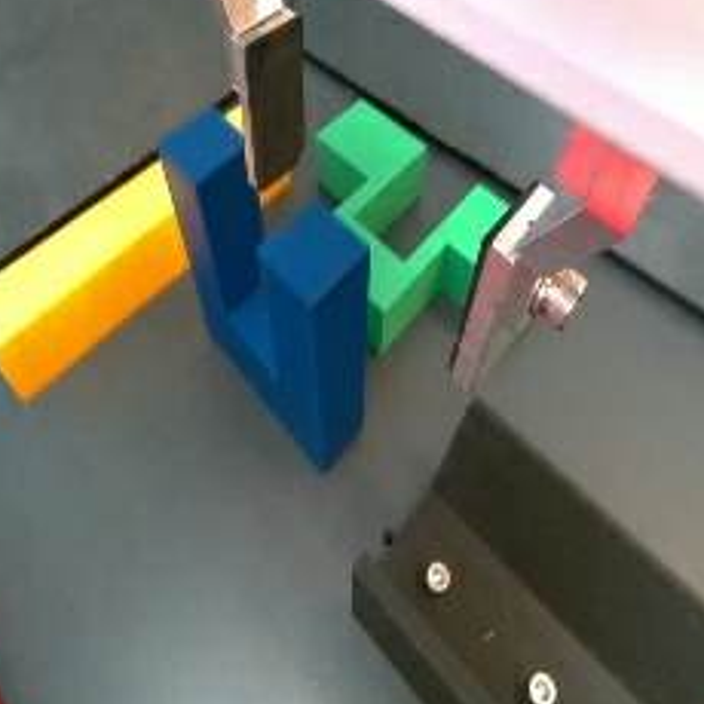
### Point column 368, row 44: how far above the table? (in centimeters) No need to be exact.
3 cm

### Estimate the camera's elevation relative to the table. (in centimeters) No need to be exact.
22 cm

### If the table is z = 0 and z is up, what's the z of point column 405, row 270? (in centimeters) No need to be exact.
3 cm

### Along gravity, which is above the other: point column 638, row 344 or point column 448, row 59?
point column 448, row 59

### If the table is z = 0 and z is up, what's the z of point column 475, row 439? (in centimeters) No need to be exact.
3 cm

